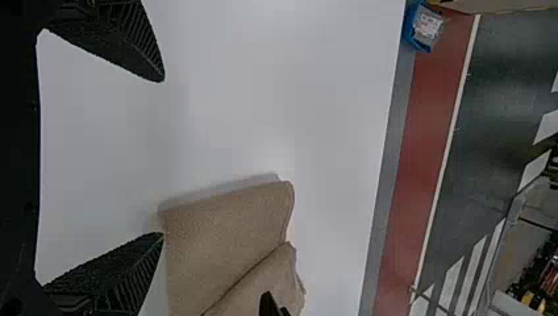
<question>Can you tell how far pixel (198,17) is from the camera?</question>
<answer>27.2 cm</answer>
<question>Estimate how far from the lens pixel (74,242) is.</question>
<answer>26.0 cm</answer>
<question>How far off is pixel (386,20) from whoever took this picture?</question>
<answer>44.2 cm</answer>
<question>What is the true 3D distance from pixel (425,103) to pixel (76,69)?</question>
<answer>245.6 cm</answer>
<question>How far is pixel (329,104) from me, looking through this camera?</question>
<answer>41.7 cm</answer>
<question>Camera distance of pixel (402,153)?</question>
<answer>223.7 cm</answer>
